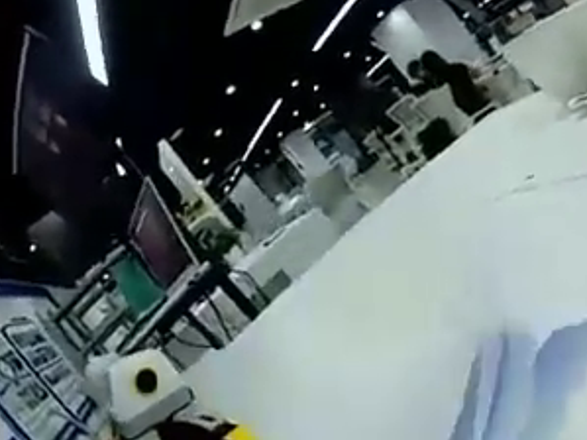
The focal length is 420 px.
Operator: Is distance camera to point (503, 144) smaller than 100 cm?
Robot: Yep.
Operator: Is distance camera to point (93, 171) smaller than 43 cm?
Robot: Nope.
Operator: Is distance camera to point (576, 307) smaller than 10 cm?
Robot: Nope.
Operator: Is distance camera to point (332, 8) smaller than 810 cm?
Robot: Yep.
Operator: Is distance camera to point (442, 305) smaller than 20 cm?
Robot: Nope.
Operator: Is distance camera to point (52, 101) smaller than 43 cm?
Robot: Nope.
